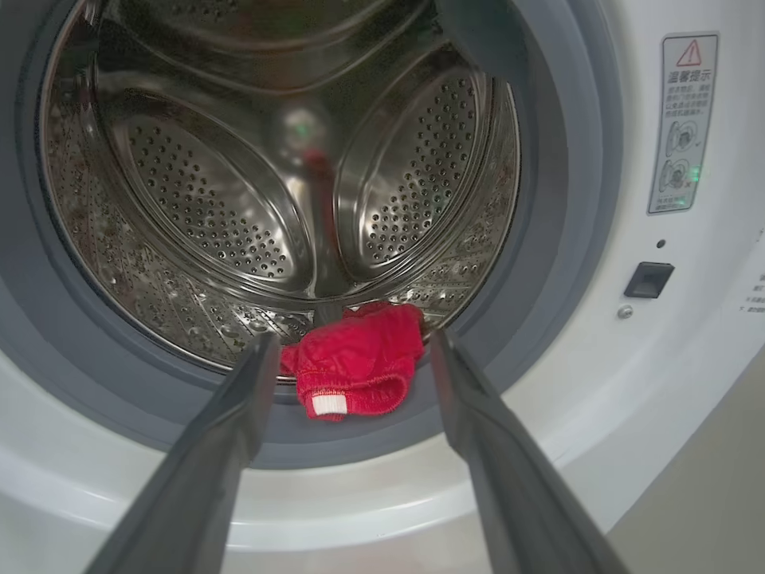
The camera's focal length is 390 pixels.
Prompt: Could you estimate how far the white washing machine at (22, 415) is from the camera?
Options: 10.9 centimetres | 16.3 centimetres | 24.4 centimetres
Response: 24.4 centimetres

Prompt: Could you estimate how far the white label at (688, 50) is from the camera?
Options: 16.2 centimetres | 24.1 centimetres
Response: 16.2 centimetres

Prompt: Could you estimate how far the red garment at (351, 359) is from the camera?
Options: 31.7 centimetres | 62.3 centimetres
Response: 31.7 centimetres

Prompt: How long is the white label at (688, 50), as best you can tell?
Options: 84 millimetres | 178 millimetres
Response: 84 millimetres

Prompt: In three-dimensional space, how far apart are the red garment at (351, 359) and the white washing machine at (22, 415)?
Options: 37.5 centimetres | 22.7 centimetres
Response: 22.7 centimetres

